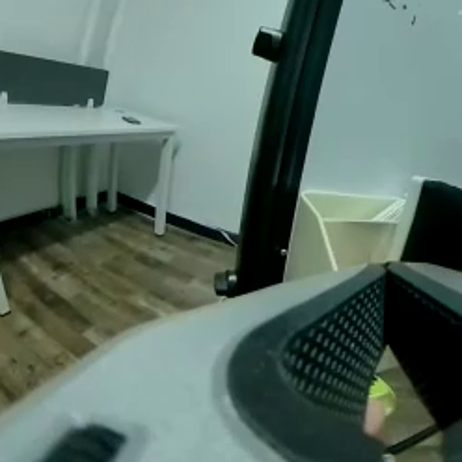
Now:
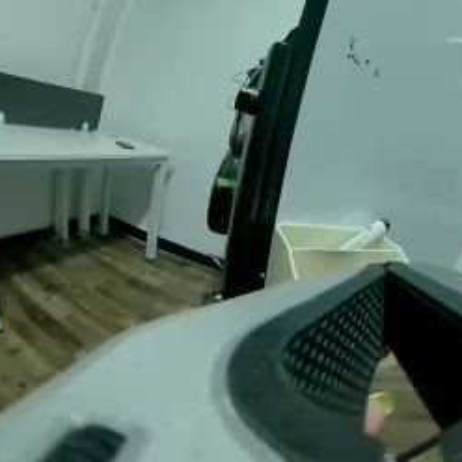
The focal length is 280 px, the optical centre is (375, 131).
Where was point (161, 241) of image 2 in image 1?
[169, 216]
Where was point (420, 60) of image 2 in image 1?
[457, 12]
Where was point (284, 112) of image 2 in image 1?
[310, 62]
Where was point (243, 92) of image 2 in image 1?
[263, 34]
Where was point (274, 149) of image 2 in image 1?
[299, 106]
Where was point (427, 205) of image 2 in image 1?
[461, 174]
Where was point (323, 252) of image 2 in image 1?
[353, 223]
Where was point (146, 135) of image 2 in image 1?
[152, 109]
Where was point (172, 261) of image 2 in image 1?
[181, 236]
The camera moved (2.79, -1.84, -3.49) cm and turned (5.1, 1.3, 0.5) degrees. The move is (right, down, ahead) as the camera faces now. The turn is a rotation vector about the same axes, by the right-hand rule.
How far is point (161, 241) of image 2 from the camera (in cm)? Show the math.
In image 1: (169, 216)
Lens distortion: too large to triangulate
Estimated depth ≈ 163.7 cm
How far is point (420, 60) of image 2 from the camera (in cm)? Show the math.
In image 1: (457, 12)
Lens distortion: too large to triangulate
Estimated depth ≈ 34.1 cm
